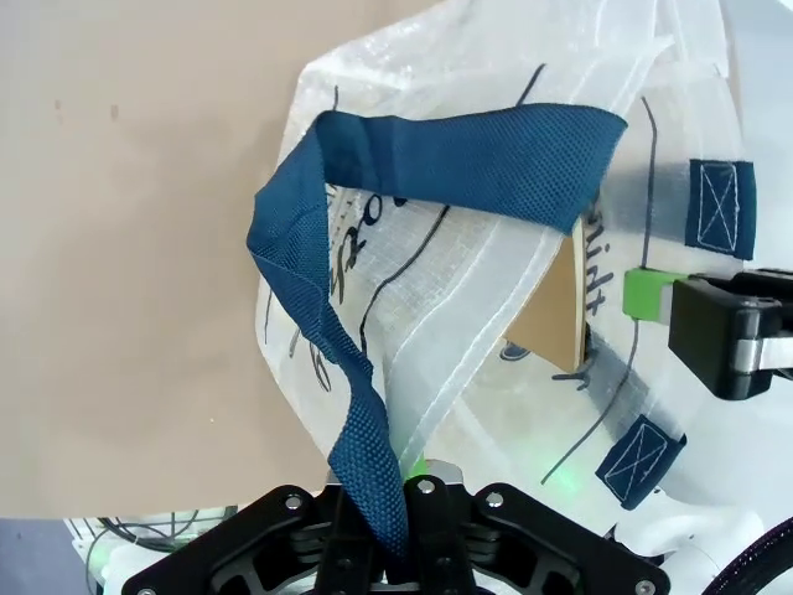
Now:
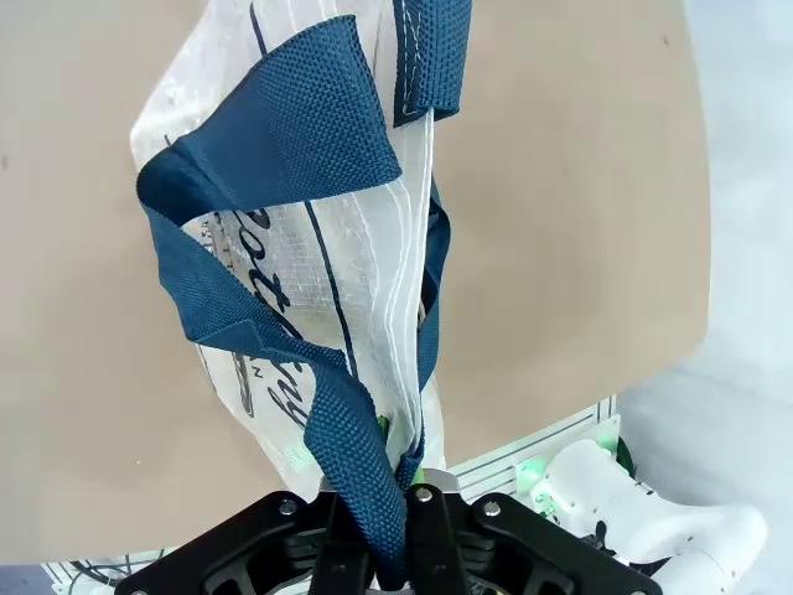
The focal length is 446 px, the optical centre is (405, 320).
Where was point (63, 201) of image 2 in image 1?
[177, 157]
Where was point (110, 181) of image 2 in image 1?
[230, 147]
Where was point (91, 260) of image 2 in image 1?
[197, 219]
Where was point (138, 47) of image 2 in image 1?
[272, 26]
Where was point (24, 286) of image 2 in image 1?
[119, 234]
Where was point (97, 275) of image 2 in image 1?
[201, 234]
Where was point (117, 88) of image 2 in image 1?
[247, 60]
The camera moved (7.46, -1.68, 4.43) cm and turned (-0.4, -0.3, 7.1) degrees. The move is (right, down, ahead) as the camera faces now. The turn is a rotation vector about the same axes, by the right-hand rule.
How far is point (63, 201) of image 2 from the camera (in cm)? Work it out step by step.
Same point in image 1: (177, 157)
Lens distortion: too large to triangulate
Estimated depth ≈ 28.2 cm
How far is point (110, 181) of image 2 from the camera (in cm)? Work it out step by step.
Same point in image 1: (230, 147)
Lens distortion: too large to triangulate
Estimated depth ≈ 29.4 cm
